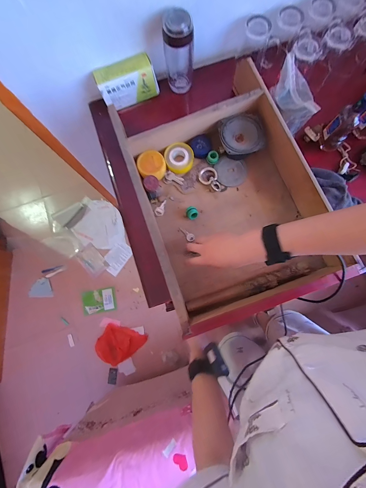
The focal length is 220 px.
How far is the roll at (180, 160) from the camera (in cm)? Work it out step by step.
Endpoints: (179, 142), (180, 174)
True size ≈ 8.2 cm
Size in pixels = sqrt((180 - 179)^2 + (174 - 142)^2) = 32 px
Distance from the camera = focal length * true size / size in pixels = 220 * 8.2 / 32 = 56.4 cm
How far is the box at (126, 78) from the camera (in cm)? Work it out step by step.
Endpoints: (100, 92), (154, 72)
True size ≈ 15.8 cm
Size in pixels = sqrt((154 - 100)^2 + (92 - 72)^2) = 58 px
Distance from the camera = focal length * true size / size in pixels = 220 * 15.8 / 58 = 59.9 cm
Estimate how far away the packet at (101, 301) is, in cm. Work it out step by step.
Endpoints: (82, 304), (115, 298)
True size ≈ 22.8 cm
Size in pixels = sqrt((115 - 82)^2 + (304 - 298)^2) = 34 px
Distance from the camera = focal length * true size / size in pixels = 220 * 22.8 / 34 = 147.5 cm
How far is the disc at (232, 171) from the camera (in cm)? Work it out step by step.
Endpoints: (214, 168), (246, 168)
True size ≈ 8.4 cm
Size in pixels = 246 - 214 = 32 px
Distance from the camera = focal length * true size / size in pixels = 220 * 8.4 / 32 = 57.8 cm
